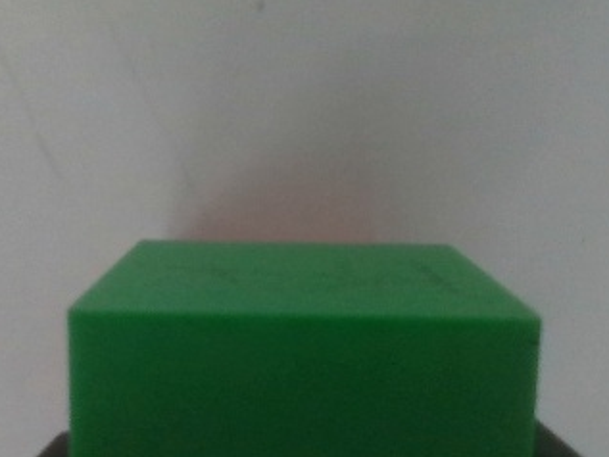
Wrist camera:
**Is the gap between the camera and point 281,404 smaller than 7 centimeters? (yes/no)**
No

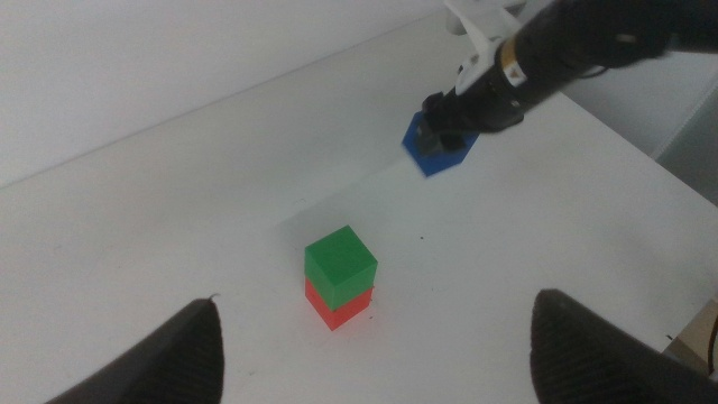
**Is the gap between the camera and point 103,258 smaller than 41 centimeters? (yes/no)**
No

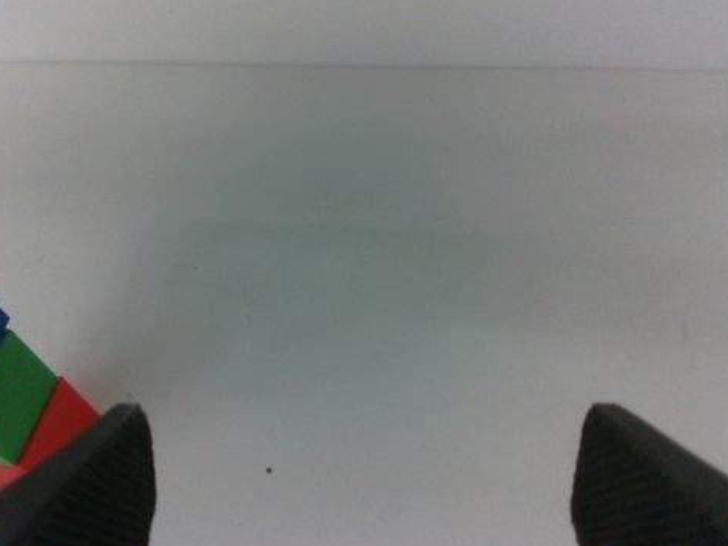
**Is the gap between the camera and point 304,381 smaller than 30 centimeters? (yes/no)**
No

